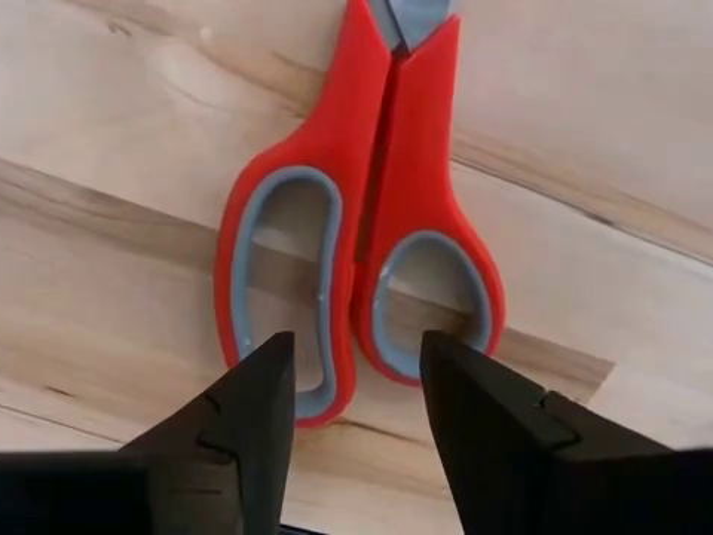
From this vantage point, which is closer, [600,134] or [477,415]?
[477,415]

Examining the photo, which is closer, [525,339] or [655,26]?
[655,26]

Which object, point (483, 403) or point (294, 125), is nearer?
point (483, 403)

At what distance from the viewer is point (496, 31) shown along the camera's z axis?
0.104m

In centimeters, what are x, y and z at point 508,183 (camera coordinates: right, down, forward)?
(3.6, -2.0, 11.8)

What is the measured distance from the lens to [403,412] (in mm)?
143

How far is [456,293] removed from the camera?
12.9 cm

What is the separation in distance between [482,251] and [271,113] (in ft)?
0.196

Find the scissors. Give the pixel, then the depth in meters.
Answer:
[358,223], 0.114 meters

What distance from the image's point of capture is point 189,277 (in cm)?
11.9

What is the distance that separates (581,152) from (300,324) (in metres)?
0.080

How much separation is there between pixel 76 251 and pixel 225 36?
0.206 ft

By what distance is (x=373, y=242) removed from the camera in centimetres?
11.6

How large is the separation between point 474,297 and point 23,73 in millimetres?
117

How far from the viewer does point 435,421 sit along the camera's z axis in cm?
9.6

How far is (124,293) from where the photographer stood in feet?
0.393

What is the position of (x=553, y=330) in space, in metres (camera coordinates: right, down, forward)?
(0.054, 0.017, 0.137)

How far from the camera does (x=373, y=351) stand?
0.127 metres
